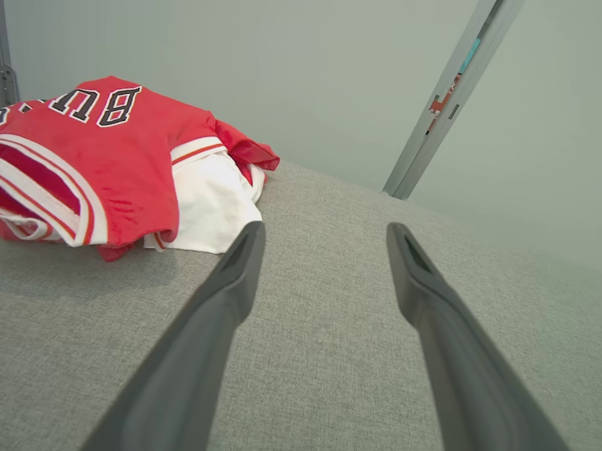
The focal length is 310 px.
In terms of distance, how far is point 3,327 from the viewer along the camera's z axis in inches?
7.09

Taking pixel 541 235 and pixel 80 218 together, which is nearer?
pixel 80 218

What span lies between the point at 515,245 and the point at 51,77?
104.0 cm

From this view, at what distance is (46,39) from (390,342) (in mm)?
918

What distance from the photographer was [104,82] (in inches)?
11.93

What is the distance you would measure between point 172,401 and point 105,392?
152 millimetres

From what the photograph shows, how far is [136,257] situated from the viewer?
0.240 m

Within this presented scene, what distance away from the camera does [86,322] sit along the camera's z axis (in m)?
0.195

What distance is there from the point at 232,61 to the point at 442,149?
0.516 metres

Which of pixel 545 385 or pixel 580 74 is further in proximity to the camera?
pixel 580 74

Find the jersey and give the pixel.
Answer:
[96,157]

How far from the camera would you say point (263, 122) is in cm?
72.1

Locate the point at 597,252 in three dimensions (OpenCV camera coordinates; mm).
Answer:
(847, 79, 811)

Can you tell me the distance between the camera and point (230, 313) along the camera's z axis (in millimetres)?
78

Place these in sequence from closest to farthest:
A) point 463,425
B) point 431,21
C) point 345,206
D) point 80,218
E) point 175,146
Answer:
point 463,425 → point 80,218 → point 175,146 → point 345,206 → point 431,21

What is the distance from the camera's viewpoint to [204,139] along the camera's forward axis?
0.981 ft

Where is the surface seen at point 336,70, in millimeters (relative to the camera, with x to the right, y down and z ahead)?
(76, -331, 638)

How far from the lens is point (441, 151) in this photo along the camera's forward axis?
2.338 feet
